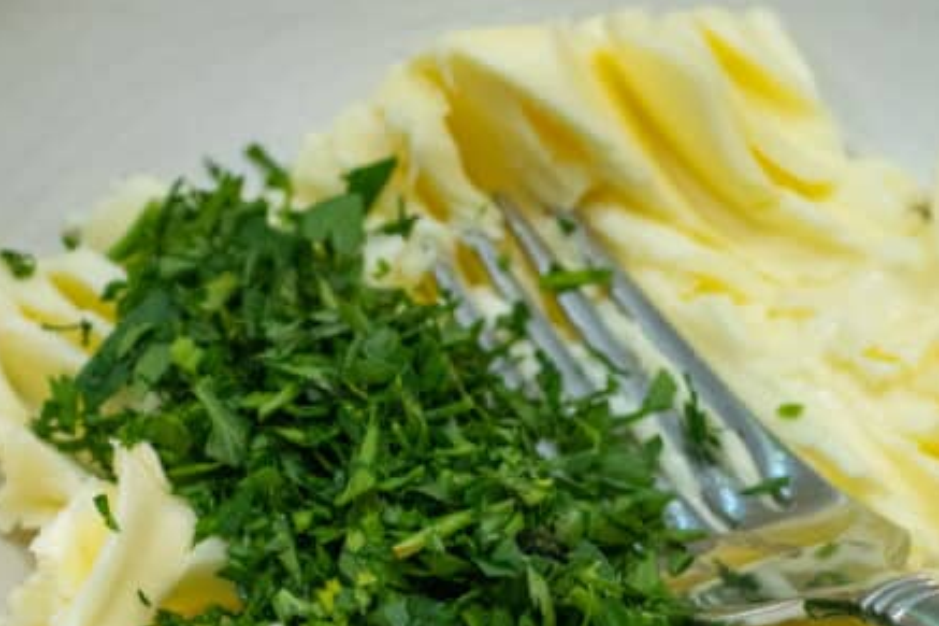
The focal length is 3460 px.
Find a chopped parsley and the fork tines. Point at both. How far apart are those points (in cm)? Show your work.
Chopped parsley: at (411, 556), depth: about 32.5 cm
Fork tines: at (628, 368), depth: about 36.0 cm
Gap in the image plane: about 3.0 cm
Depth gap = 36.0 - 32.5 = 3.5 cm
Straight-line distance = sqrt(gap in the image plane^2 + depth gap^2) = sqrt(3.0^2 + 3.5^2) = 4.6 cm
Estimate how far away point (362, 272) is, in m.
0.36
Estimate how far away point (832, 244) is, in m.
0.37
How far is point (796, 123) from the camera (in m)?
0.38
